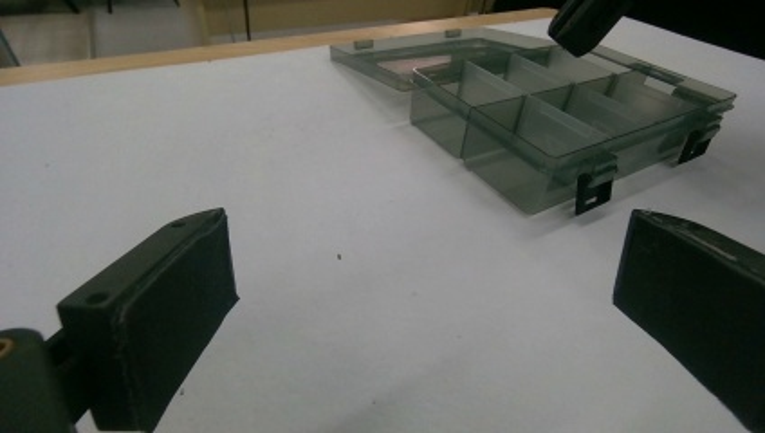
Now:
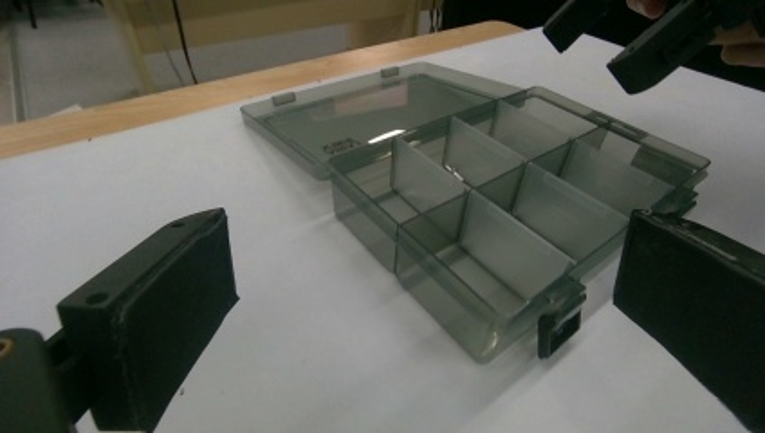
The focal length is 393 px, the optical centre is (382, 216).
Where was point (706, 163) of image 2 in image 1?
[732, 96]
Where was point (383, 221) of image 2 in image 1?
[457, 105]
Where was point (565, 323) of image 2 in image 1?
[599, 187]
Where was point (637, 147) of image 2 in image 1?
[673, 88]
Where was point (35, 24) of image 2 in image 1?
[111, 10]
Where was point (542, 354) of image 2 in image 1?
[578, 210]
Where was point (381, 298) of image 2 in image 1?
[449, 173]
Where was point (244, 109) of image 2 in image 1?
[333, 46]
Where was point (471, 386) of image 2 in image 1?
[520, 228]
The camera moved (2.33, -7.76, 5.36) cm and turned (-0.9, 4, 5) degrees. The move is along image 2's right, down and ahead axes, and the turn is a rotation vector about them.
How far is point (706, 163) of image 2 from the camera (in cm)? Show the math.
Same point in image 1: (732, 96)
Lens distortion: small
With the camera's turn undone = (732, 96) rotated by (0.9, -4, -5) degrees = (676, 69)
Disparity in y = 69 - 163 = -94 px
Pixels from centre = 69 - 216 = -147 px
Depth = (focal length * move down - pixels from centre * move ahead) / disparity = (393 * (-7.76) - (-147) * 5.36) / (-94) = (-3049.68 - (-787.92)) / (-94) = -2261.76 / (-94) = 24.1 cm
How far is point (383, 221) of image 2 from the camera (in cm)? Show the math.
Same point in image 1: (457, 105)
Lens distortion: small
With the camera's turn undone = (457, 105) rotated by (0.9, -4, -5) degrees = (419, 95)
Disparity in y = 95 - 221 = -126 px
Pixels from centre = 95 - 216 = -121 px
Depth = (focal length * move down - pixels from centre * move ahead) / disparity = (393 * (-7.76) - (-121) * 5.36) / (-126) = (-3049.68 - (-648.56)) / (-126) = -2401.12 / (-126) = 19.1 cm
